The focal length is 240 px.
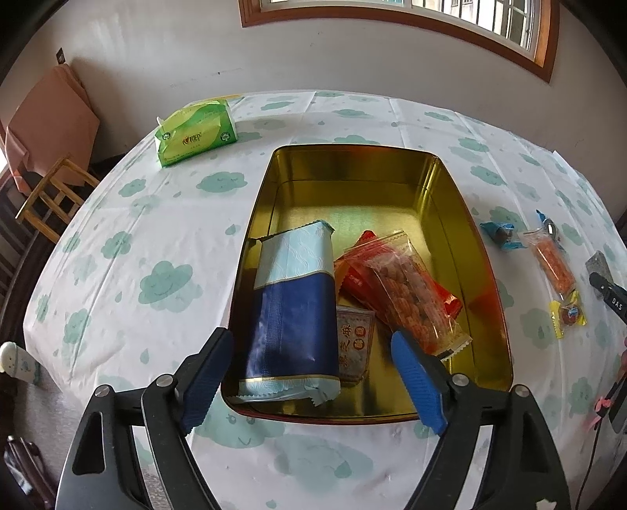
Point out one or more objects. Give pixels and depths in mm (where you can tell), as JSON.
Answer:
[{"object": "gold tin", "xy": [451, 184], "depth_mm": 191}, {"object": "wooden chair", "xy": [51, 196]}, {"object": "green tissue pack", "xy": [196, 133], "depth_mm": 298}, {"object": "blue-and-white packet", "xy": [294, 314], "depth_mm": 130}, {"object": "small square sachet", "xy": [355, 345], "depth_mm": 144}, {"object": "red packet", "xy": [355, 279], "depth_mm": 176}]

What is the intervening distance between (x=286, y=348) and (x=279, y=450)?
0.283 ft

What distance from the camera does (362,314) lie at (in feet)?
0.510

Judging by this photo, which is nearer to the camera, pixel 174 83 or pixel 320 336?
pixel 320 336

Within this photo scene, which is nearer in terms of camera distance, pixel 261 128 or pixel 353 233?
pixel 353 233

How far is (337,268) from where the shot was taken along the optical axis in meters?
0.170

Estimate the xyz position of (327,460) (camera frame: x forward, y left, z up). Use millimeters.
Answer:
(125, -10, -131)

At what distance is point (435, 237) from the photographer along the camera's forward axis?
0.219m

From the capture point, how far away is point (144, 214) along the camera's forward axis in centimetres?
26.3

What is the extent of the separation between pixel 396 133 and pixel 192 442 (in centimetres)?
46.5

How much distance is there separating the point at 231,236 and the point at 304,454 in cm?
20.2

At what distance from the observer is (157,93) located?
1.017 m

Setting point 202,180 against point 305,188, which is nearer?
point 305,188

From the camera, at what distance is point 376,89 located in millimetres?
896

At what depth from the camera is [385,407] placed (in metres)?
0.144

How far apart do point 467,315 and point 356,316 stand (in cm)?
10.1

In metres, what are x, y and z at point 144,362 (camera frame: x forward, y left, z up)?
(0.163, 0.148, -0.085)

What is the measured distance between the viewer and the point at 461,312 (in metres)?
0.173
